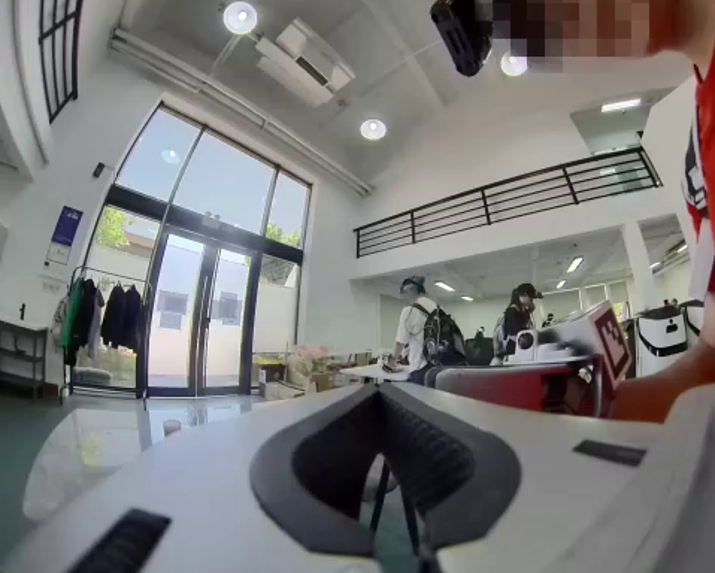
Point 233,375: less than 6 feet from camera? True or false?
False
In the actual world, point 282,330 is how far from point 226,100 in feet?
12.8 feet
Say the depth of point 242,87. [feet]
9.2 feet
